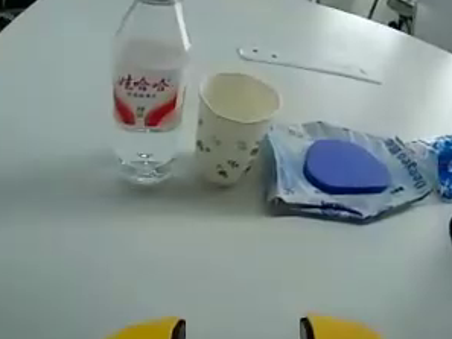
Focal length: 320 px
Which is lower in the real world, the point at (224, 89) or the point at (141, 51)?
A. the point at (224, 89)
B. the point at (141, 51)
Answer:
A. the point at (224, 89)
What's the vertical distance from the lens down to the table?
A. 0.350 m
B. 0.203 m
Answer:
B. 0.203 m
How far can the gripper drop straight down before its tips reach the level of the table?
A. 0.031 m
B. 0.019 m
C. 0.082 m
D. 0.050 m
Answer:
C. 0.082 m
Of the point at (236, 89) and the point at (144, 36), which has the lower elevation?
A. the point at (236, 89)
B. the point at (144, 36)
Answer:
A. the point at (236, 89)
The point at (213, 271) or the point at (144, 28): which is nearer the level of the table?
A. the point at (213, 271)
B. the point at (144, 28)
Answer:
A. the point at (213, 271)
